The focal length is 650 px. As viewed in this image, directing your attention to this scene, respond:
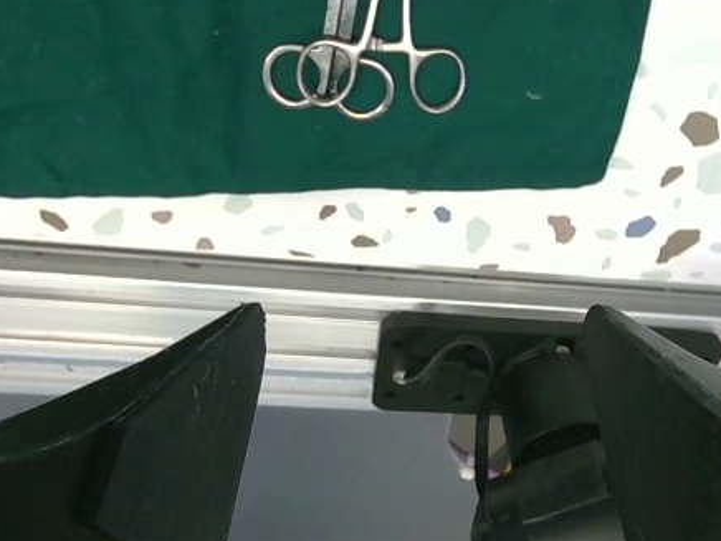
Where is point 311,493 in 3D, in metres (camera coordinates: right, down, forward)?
(-0.032, 0.153, 0.458)

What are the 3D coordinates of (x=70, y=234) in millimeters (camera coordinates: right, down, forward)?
(-140, -18, 330)

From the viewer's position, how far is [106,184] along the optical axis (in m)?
0.306

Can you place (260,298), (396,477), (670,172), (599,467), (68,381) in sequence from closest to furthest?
(599,467), (670,172), (260,298), (68,381), (396,477)

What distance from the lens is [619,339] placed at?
120 mm

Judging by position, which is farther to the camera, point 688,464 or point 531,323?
point 531,323

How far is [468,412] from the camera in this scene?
1.290ft

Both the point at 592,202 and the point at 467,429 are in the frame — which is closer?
the point at 592,202

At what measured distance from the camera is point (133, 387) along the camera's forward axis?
10.0 cm

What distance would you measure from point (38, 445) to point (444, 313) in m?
0.293

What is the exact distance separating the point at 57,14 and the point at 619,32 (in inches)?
8.83

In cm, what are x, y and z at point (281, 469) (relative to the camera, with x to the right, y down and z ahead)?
(-5.1, 13.0, 44.1)

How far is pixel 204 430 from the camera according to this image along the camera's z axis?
114 mm

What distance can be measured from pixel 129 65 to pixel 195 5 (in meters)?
0.039

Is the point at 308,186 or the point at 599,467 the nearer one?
the point at 599,467

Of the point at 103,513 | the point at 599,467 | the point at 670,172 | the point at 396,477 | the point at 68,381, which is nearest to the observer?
the point at 103,513

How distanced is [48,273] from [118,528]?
0.948 ft

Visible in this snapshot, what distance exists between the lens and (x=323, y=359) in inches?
14.93

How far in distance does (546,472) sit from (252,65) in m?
0.212

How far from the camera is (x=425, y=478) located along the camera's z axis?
44.9cm

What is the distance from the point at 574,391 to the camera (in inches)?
13.01

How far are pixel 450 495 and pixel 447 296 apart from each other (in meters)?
0.182

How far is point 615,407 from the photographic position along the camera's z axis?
0.398ft
